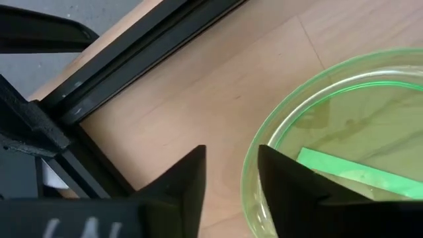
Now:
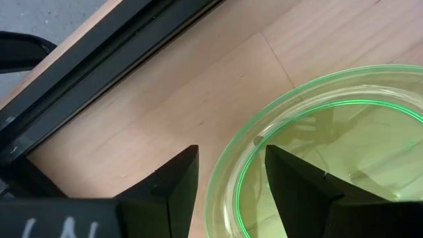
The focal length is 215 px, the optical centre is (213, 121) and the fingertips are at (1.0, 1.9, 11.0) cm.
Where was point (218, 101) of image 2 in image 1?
[255, 78]
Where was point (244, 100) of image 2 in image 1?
[278, 78]
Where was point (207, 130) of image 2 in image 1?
[244, 104]
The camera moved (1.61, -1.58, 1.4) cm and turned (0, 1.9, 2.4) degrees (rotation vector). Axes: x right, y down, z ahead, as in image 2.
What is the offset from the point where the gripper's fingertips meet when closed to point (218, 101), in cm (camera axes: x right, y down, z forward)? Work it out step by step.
In image 1: (255, 78)
Lens distortion: small
Corrected for the turn = (255, 78) rotated by (0, -1.9, -2.4) degrees = (246, 77)
Parallax in x = 246 - 218 = 28 px
Pixels from centre = 246 - 213 = 33 px
Depth = (focal length × move right - pixels from centre × move ahead) / parallax = (215 × 1.61 - 33 × 1.4) / 28 = (346.15 - 46.2) / 28 = 299.95 / 28 = 10.7 cm
Right of the camera = (x - centre x) × depth / focal length = (218 - 213) × 10.7 / 215 = 0.2 cm
Down from the camera = (y - centre y) × depth / focal length = (101 - 121) × 10.7 / 215 = -1.0 cm
Offset = (right, down, depth) - fingertips = (0.2, -1.0, 10.7) - (1.0, 1.9, 11.0) = (-0.8, -2.9, -0.3) cm
Would the fingertips close on that exact spot? no
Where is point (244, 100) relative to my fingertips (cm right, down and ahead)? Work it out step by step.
In image 1: (278, 78)
Lens distortion: small
Corrected for the turn = (278, 78) rotated by (0, -1.9, -2.4) degrees = (268, 76)
Parallax in x = 268 - 244 = 24 px
Pixels from centre = 268 - 213 = 55 px
Depth = (focal length × move right - pixels from centre × move ahead) / parallax = (215 × 1.61 - 55 × 1.4) / 24 = (346.15 - 77) / 24 = 269.15 / 24 = 11.2 cm
Right of the camera = (x - centre x) × depth / focal length = (244 - 213) × 11.2 / 215 = 1.6 cm
Down from the camera = (y - centre y) × depth / focal length = (100 - 121) × 11.2 / 215 = -1.1 cm
Offset = (right, down, depth) - fingertips = (1.6, -1.1, 11.2) - (1.0, 1.9, 11.0) = (0.6, -3.0, 0.2) cm
Would the fingertips close on that exact spot? no
